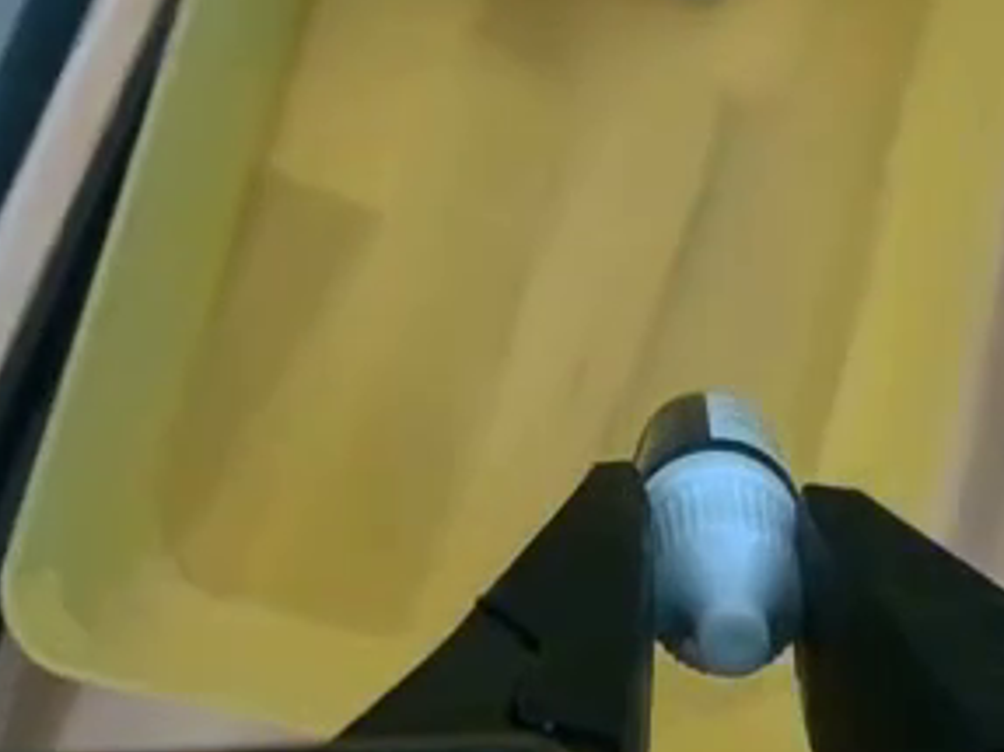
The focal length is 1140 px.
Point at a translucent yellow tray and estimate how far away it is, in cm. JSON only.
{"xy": [533, 197], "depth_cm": 31.2}
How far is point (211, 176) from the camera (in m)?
0.29
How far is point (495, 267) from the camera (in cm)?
30.9
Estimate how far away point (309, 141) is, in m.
0.31
